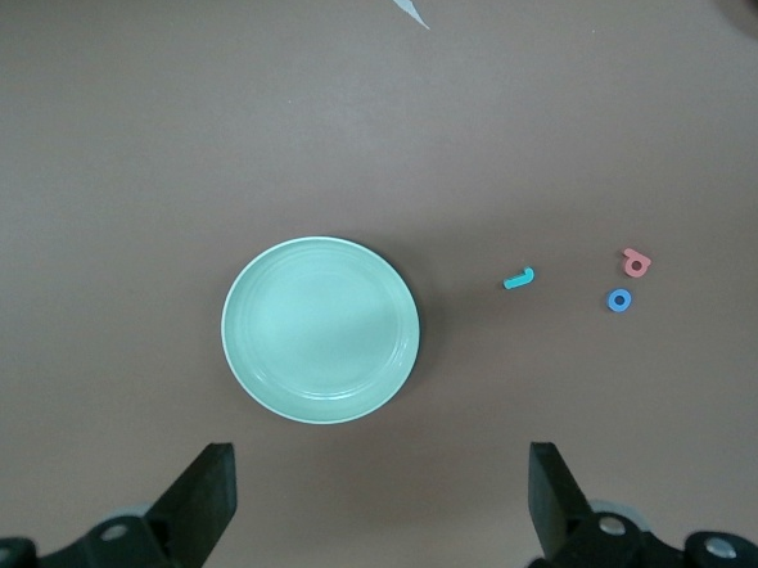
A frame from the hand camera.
If I wanted my jaws lined up with the green plate at pixel (321, 329), how far would I slide sideways?
A: left 88 mm
B: right 88 mm
Answer: A
How far must the end effector move forward until its tips are level with the green plate at pixel (321, 329)?
A: 355 mm
B: 248 mm
Answer: A
